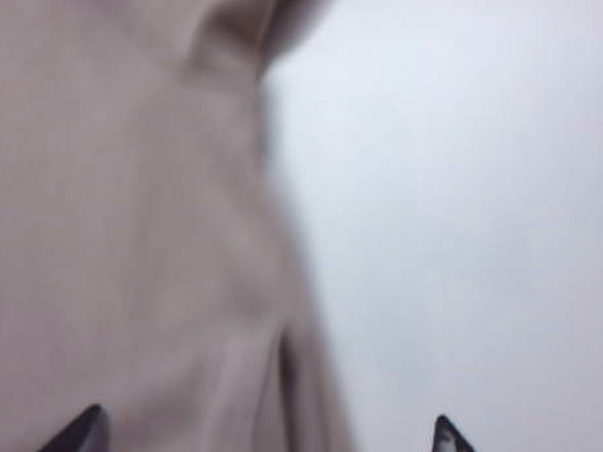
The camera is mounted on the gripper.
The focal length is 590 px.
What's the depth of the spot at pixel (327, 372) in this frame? It's about 17.3 cm away.
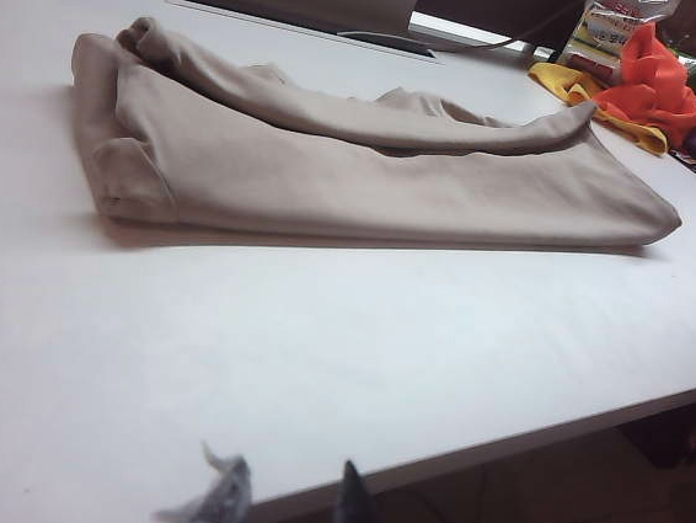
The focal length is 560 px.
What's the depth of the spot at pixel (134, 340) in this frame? It's about 26.2 cm away.
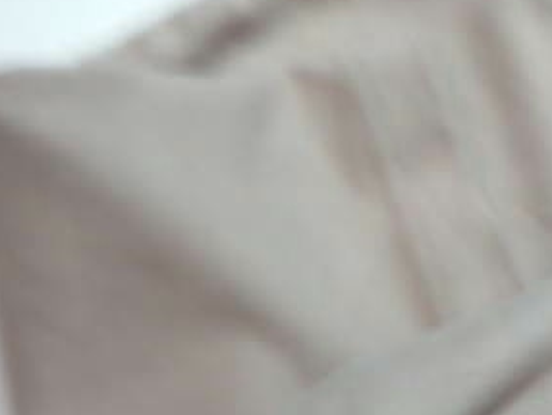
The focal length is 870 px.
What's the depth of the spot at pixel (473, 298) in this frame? It's about 23.6 cm away.
